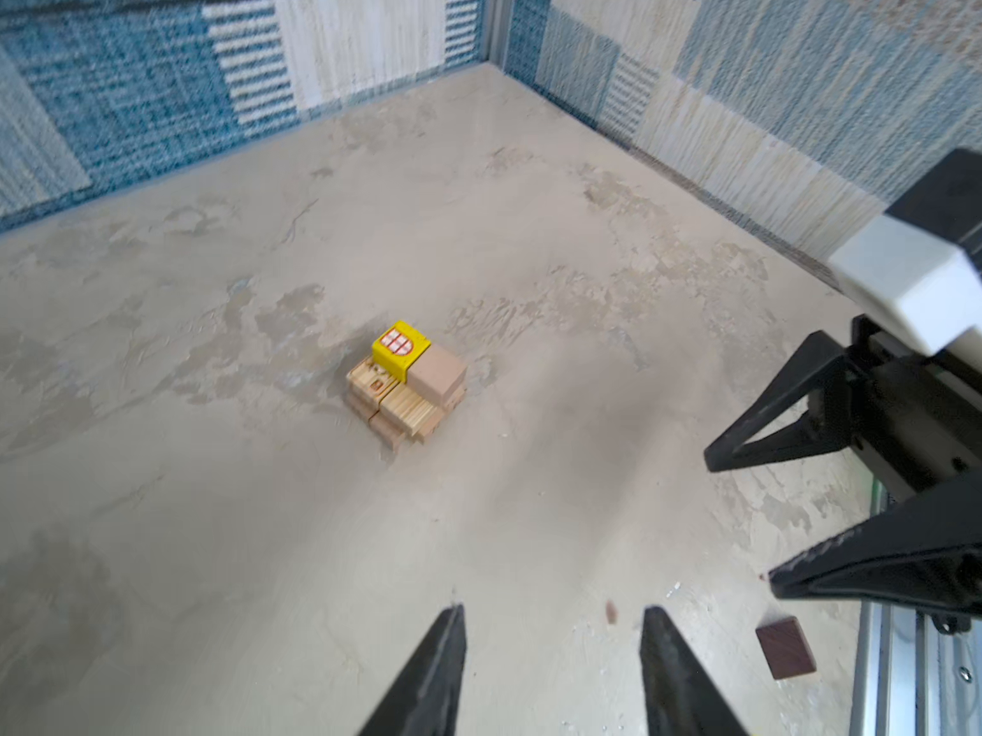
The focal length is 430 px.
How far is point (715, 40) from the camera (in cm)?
56.2
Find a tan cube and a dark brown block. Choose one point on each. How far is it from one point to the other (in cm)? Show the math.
Tan cube: at (438, 376), depth ≈ 29.6 cm
Dark brown block: at (785, 647), depth ≈ 30.7 cm
Gap in the image plane ≈ 30.7 cm
Depth gap = 30.7 − 29.6 = 1.1 cm
Total distance = √(gap in the image plane² + depth gap²) = √(30.7² + 1.1²) = 30.7 cm
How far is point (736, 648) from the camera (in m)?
0.309
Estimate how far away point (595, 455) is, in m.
0.363
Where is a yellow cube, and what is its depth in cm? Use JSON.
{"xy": [400, 349], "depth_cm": 29.8}
